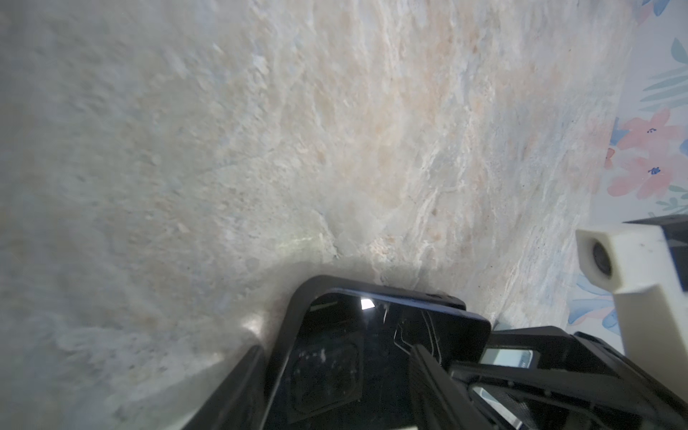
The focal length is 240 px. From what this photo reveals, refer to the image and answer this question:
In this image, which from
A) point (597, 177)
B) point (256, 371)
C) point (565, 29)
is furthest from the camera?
point (597, 177)

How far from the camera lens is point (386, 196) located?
0.404 ft

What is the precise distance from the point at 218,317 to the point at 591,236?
0.204 metres

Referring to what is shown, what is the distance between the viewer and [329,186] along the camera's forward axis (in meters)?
0.102

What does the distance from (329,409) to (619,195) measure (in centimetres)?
66.9

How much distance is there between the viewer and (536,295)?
1.072 feet

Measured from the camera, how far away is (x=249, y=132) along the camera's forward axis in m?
0.080

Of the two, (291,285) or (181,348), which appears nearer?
(181,348)

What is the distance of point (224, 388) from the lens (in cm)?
7.1

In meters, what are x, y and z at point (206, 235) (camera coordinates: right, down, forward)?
(-0.043, 0.005, 0.078)

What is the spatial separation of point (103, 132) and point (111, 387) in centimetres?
6.8

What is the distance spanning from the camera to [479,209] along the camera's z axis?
7.29 inches

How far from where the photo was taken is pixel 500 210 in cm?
20.8

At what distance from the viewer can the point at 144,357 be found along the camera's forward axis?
0.074m

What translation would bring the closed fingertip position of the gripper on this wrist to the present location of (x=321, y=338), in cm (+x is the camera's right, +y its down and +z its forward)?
(-0.6, -0.6, 0.3)

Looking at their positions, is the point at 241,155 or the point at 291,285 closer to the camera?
the point at 241,155

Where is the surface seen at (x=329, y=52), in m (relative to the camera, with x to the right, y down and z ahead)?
(-0.003, -0.060, 0.092)

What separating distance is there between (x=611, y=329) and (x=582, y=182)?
0.364 meters

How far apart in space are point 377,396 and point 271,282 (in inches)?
3.10

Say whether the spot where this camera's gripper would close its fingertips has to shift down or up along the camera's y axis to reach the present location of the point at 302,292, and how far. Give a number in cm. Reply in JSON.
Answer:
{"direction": "up", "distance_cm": 2.4}

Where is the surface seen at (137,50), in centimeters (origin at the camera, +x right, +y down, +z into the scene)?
(-5.1, -4.1, 6.2)

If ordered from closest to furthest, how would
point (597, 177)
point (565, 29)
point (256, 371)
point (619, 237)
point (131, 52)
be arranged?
point (131, 52)
point (256, 371)
point (619, 237)
point (565, 29)
point (597, 177)

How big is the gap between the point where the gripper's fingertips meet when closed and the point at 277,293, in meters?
0.033

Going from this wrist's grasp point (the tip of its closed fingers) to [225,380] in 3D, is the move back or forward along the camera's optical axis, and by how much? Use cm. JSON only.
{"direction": "back", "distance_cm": 2.0}

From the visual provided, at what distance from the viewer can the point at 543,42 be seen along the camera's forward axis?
197mm

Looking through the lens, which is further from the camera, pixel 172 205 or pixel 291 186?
pixel 291 186
